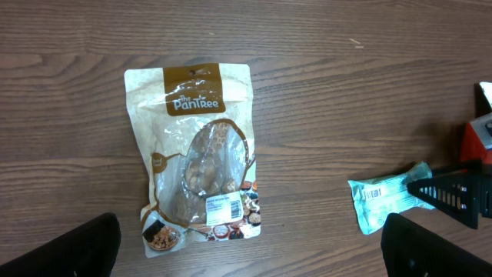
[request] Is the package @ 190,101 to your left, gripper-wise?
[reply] yes
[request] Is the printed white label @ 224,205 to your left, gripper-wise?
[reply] yes
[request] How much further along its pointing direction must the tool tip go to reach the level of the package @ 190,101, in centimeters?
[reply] 21.5 centimeters
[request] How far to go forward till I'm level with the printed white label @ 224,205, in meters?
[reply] 0.175 meters
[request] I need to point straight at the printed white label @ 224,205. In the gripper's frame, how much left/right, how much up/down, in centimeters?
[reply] 2.8 centimeters left / 14.0 centimeters down
